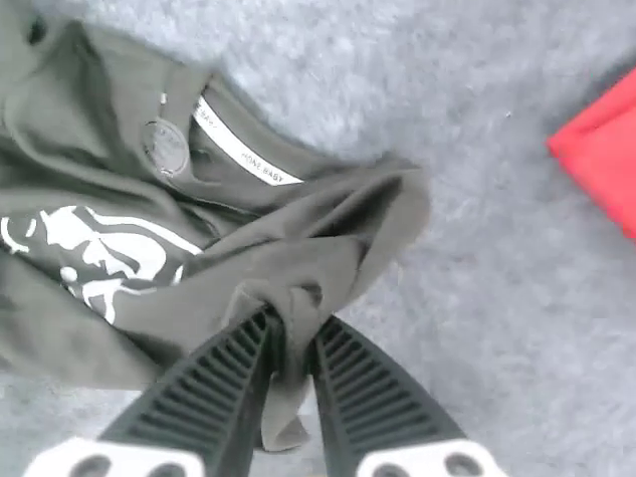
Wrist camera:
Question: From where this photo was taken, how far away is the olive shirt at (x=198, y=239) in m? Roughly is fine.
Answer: Approximately 0.17 metres.

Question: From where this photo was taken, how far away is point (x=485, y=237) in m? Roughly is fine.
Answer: Approximately 0.25 metres.

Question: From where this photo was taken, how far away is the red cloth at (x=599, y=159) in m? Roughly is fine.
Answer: Approximately 0.21 metres.

